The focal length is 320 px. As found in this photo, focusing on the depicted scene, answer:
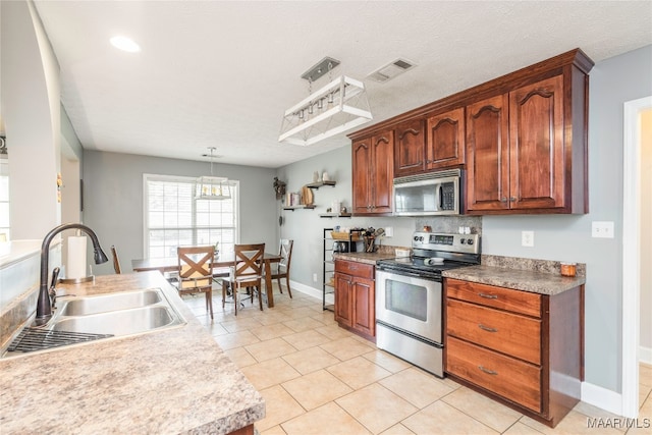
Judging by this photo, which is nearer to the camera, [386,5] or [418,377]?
[386,5]

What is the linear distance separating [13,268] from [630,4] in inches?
121

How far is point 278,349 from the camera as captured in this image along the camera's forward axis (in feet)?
10.5

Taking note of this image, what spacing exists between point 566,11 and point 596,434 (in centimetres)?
245

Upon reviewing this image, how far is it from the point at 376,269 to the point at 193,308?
2.95 m

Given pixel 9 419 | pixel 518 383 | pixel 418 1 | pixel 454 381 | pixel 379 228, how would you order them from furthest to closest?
pixel 379 228
pixel 454 381
pixel 518 383
pixel 418 1
pixel 9 419

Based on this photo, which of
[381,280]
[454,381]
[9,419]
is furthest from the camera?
[381,280]

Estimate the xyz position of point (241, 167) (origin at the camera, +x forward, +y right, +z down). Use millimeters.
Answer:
(6207, -1624, -965)

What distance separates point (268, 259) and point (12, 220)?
121 inches

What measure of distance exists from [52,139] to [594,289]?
12.4 ft

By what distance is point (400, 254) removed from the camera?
11.7 feet

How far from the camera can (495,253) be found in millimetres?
2842

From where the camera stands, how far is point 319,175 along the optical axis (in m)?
5.17

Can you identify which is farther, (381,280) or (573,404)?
(381,280)

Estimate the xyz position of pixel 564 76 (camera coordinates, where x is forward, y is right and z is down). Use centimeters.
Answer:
(214, 159, -94)

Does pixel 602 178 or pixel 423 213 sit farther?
pixel 423 213

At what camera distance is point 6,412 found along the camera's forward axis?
0.71m

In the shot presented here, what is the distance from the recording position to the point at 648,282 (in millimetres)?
2871

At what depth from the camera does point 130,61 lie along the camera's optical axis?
7.22 ft

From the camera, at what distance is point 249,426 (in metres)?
0.76

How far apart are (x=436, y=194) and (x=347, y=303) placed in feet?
5.27

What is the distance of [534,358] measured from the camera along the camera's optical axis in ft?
6.71

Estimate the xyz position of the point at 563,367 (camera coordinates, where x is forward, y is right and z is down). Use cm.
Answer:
(212, 157, 99)
